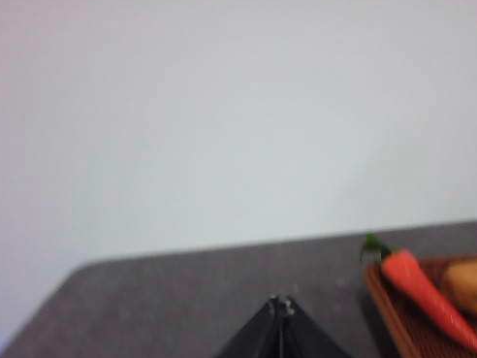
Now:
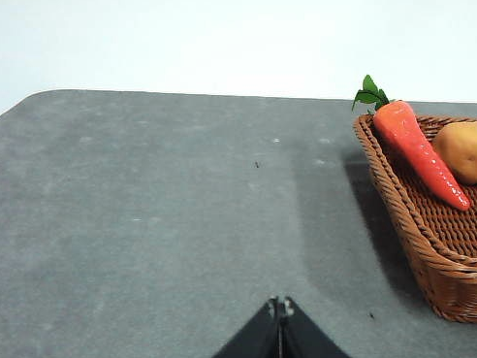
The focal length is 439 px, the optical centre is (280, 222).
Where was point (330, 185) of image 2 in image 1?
[350, 334]
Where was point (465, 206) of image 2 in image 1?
out of view
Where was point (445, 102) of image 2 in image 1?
[450, 224]
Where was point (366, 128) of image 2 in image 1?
[374, 278]
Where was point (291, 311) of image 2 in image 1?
on the gripper
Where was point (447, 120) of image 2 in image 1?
[449, 262]
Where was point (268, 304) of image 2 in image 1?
on the gripper
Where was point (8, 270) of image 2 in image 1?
out of view
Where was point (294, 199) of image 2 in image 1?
hidden
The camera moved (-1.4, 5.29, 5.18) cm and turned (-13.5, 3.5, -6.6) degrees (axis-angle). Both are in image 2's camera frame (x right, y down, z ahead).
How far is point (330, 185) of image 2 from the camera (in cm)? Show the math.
Match in image 1: (350, 334)
Lens distortion: small
Corrected for the turn = (350, 334) rotated by (13.5, -3.5, 6.6) degrees = (314, 233)
Parallax in y = 233 − 185 = 48 px
Pixels from centre = 233 − 222 = 11 px
Depth = (focal length × move down − pixels from centre × move ahead) / parallax = (439 × 5.29 − 11 × 5.18) / 48 = (2322.31 − 56.98) / 48 = 2265.33 / 48 = 47.2 cm
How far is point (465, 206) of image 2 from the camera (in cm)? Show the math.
Match in image 1: out of view, so can't triangulate
Depth by eye ≈ 40.8 cm
